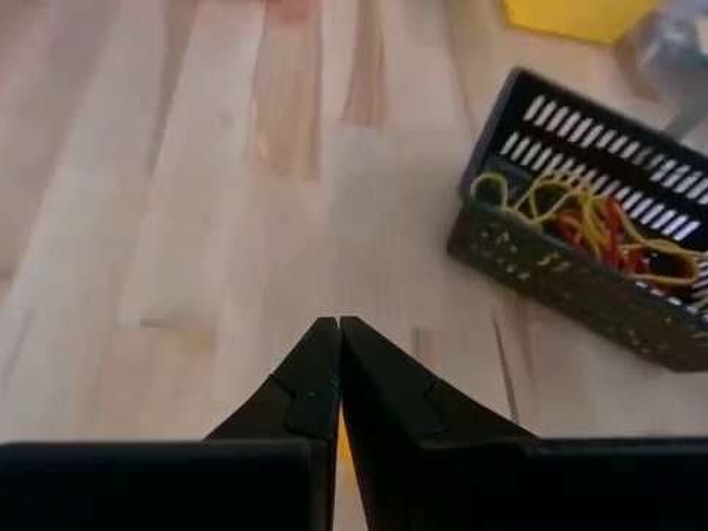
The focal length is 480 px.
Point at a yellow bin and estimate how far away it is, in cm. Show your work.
Position in the image: (602, 27)
Opposite edges: (511, 22), (637, 22)
Apparent span = 637 - 511 = 126 px
Real span ≈ 9.5 cm
Depth = focal length × real span / apparent span = 480 × 9.5 / 126 = 36.2 cm
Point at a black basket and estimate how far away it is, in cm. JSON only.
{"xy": [693, 201], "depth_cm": 25.5}
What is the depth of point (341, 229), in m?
0.246
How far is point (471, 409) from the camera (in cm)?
6.6
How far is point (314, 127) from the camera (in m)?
0.280
